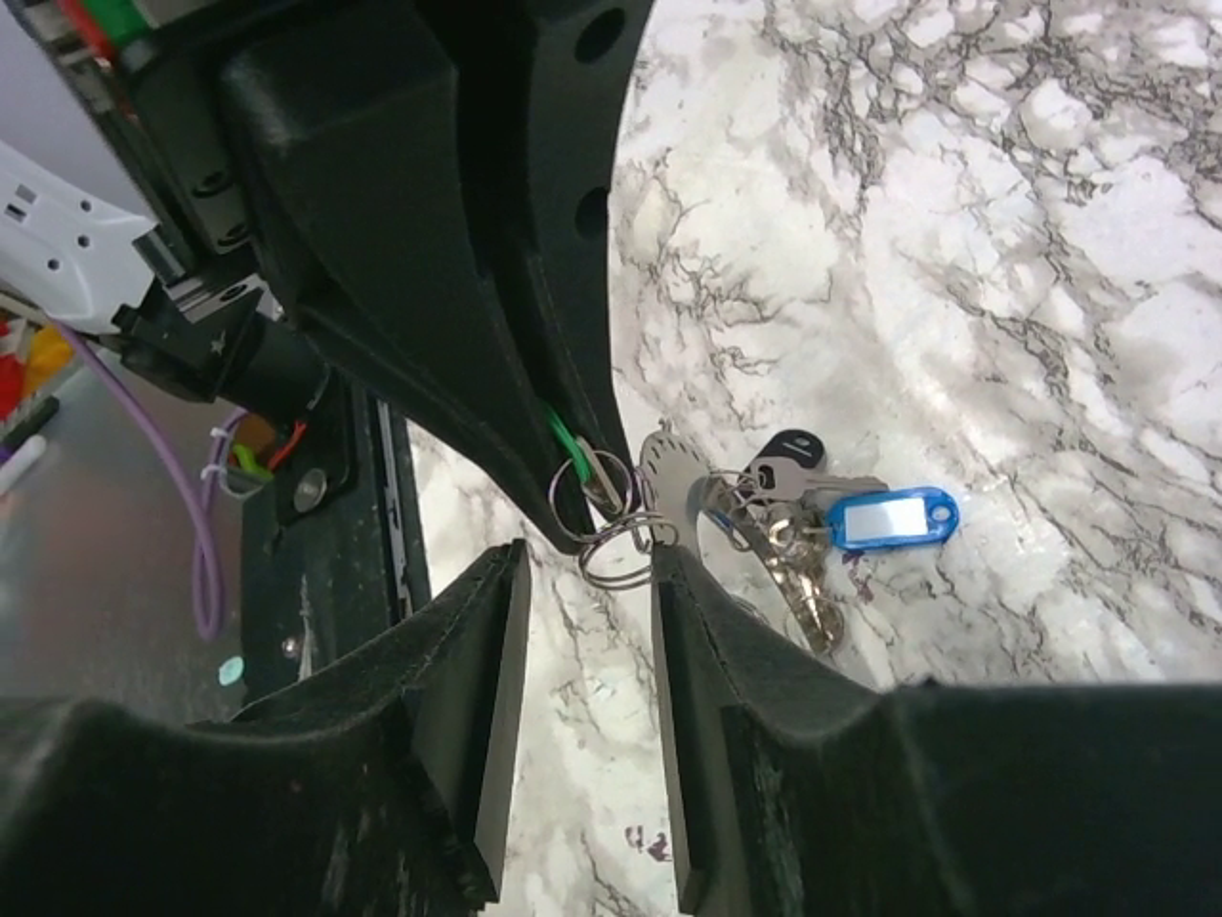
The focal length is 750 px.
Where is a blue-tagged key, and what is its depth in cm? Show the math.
Pixel: (909, 516)
Endpoints: (830, 526), (957, 512)
Apparent span = sqrt((957 - 830)**2 + (526 - 512)**2) = 128 px
True span ~ 4.6 cm
Distance = focal length * true span / apparent span = 750 * 4.6 / 128 = 27.0 cm
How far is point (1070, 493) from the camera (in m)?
0.256
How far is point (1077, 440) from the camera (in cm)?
26.1
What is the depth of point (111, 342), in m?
0.423
